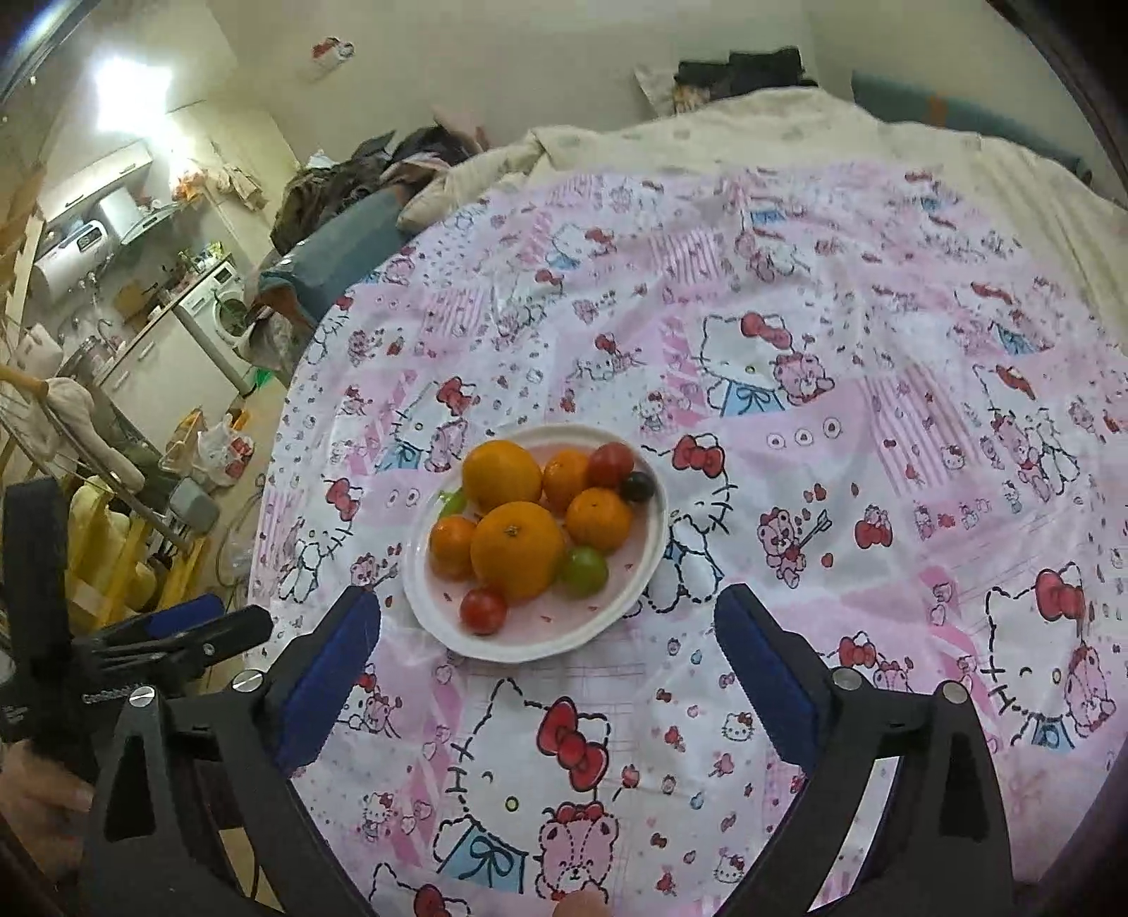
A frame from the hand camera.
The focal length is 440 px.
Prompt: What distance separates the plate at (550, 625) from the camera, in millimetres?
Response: 269 millimetres or so.

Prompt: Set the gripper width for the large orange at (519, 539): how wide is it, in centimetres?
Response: Something like 5.9 centimetres.

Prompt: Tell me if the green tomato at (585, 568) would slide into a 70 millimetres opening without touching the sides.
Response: Yes

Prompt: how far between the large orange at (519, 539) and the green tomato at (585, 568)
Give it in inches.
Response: Around 1.8 inches.

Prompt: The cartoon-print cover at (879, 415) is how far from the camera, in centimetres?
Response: It's roughly 24.7 centimetres from the lens.

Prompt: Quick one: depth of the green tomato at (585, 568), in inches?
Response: I'd say 10.5 inches.

